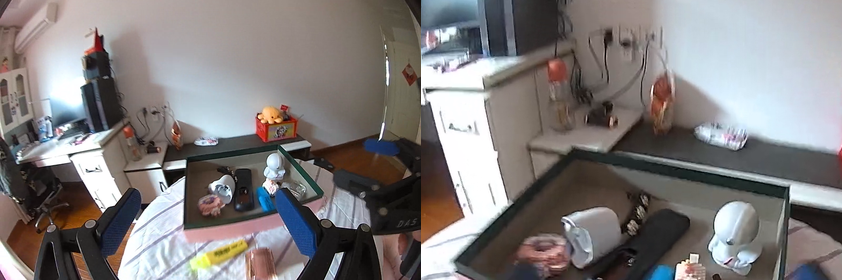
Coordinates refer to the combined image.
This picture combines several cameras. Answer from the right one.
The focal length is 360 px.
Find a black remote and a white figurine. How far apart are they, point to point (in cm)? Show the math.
Black remote: pixel (638, 256), depth ≈ 34.9 cm
White figurine: pixel (735, 236), depth ≈ 32.9 cm
Offset in the image plane ≈ 9.6 cm
Depth offset = 34.9 - 32.9 = 2.0 cm
Total distance = √(offset in the image plane² + depth offset²) = √(9.6² + 2.0²) = 9.8 cm
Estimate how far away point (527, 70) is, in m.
1.134
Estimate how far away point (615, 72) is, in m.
1.389
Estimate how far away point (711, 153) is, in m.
1.234
